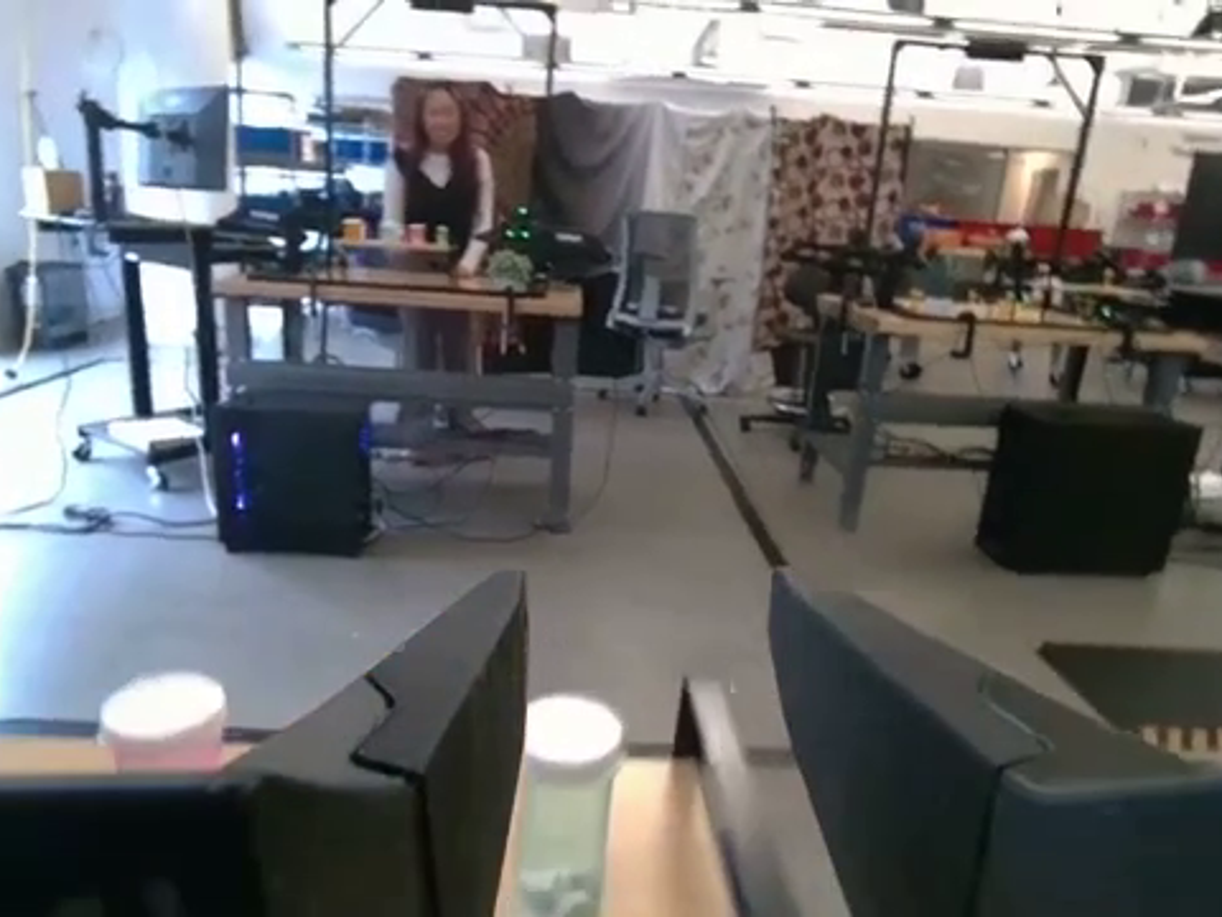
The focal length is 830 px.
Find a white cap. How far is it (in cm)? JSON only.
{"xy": [576, 727], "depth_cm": 19.7}
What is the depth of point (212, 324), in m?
2.961
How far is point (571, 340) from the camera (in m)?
2.938
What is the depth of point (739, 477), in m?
3.637
